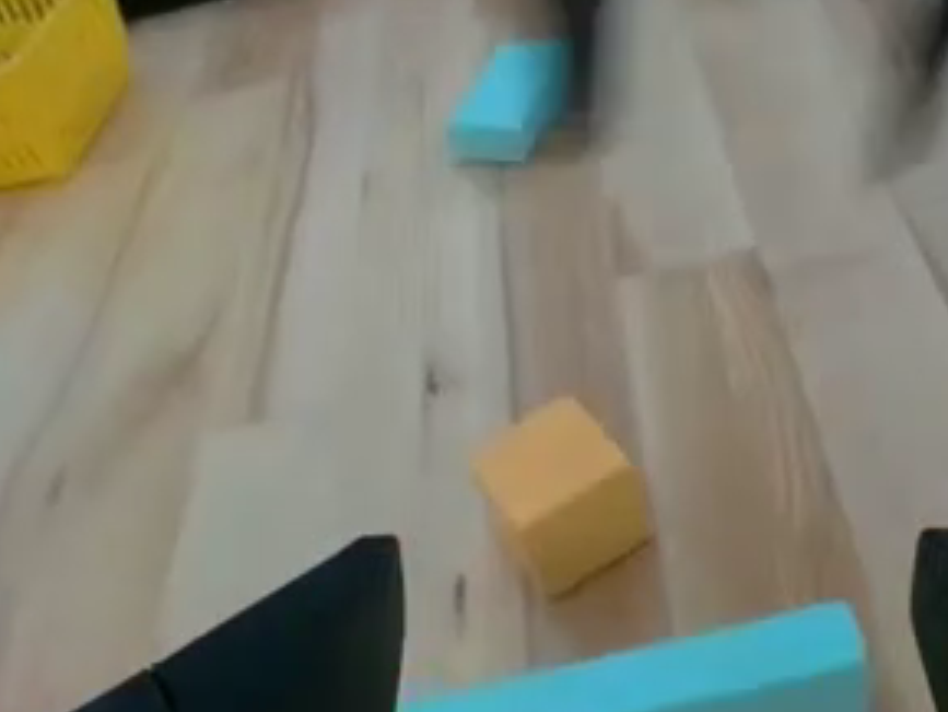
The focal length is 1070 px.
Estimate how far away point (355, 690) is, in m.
0.089
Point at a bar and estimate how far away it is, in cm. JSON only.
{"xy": [628, 710], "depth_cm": 20.0}
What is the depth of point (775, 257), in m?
0.319
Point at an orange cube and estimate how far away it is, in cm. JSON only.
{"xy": [562, 490], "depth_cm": 23.9}
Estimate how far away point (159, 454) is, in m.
0.321
